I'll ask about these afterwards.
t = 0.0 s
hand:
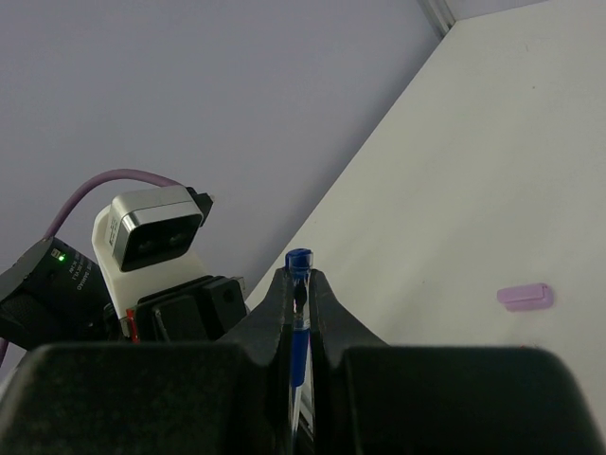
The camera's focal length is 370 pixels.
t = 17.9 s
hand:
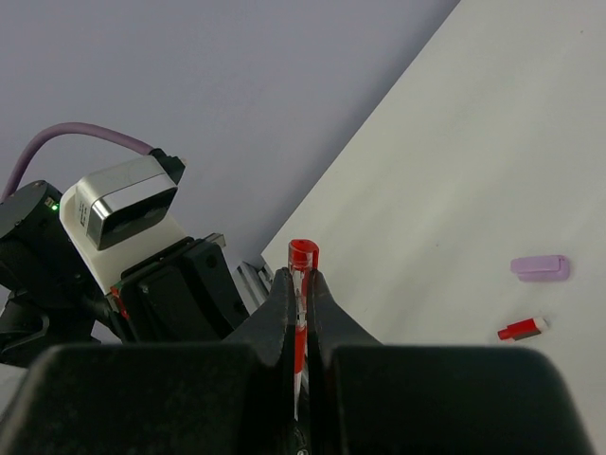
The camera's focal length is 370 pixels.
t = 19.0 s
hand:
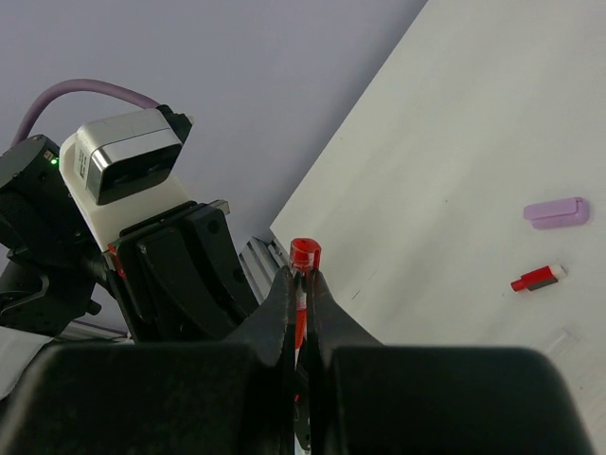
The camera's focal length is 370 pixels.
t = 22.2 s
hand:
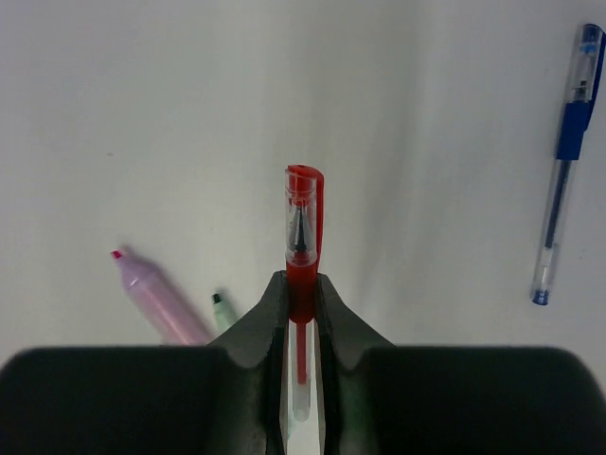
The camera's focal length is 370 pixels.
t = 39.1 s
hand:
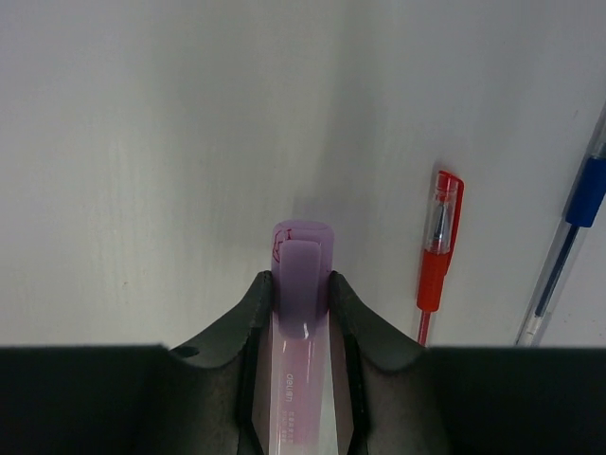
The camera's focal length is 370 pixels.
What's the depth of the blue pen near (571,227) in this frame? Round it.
Approx. 7 in

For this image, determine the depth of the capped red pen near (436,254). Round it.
Approx. 6 in

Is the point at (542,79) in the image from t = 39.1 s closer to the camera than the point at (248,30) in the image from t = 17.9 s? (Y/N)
Y

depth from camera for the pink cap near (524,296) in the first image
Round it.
Approx. 14 in

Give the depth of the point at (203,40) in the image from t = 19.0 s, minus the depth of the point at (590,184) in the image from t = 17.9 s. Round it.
8 in

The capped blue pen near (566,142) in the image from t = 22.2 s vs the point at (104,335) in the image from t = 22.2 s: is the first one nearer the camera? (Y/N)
Y

